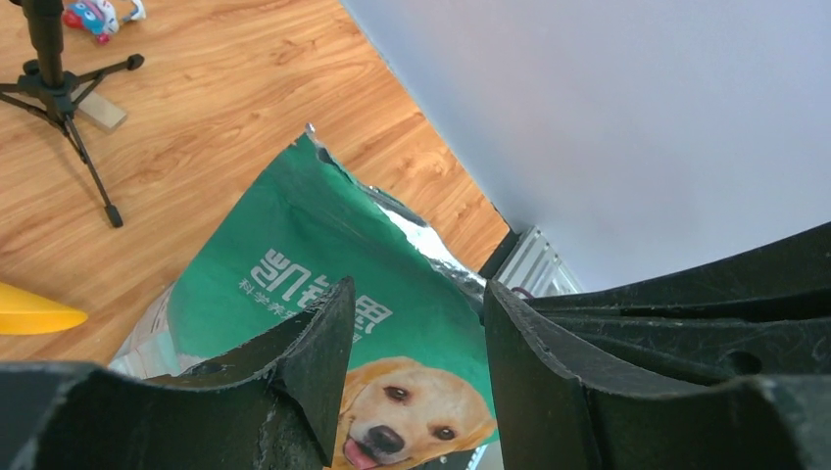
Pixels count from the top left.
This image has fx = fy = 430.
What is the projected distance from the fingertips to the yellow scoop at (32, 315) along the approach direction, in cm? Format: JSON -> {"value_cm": 7.1}
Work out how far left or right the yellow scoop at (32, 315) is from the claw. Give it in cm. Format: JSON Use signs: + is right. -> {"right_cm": -29.1}
